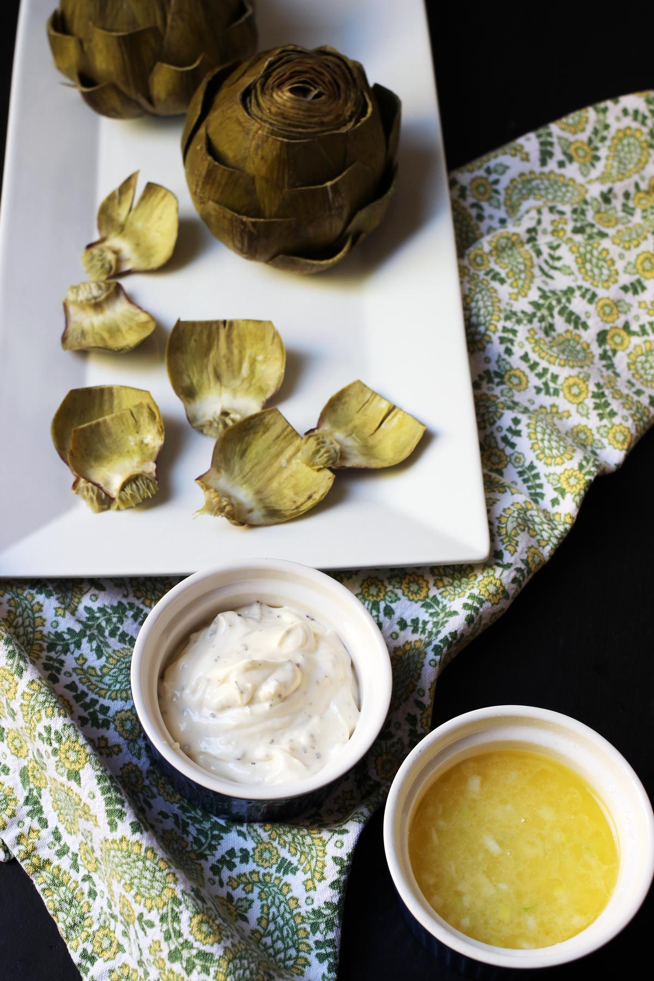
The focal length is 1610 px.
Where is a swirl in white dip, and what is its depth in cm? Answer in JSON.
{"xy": [261, 696], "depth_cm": 54.7}
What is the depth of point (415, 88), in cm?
70.3
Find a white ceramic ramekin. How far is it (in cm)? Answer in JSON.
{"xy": [277, 593], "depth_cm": 57.7}
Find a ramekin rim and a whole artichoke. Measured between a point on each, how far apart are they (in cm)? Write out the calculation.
Ramekin rim: pixel (278, 789), depth ≈ 53.2 cm
Whole artichoke: pixel (292, 155), depth ≈ 62.2 cm
Gap in the image plane ≈ 22.9 cm
Depth gap = 62.2 - 53.2 = 9.0 cm
Total distance = √(gap in the image plane² + depth gap²) = √(22.9² + 9.0²) = 24.6 cm
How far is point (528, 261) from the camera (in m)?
0.680
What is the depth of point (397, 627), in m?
0.602
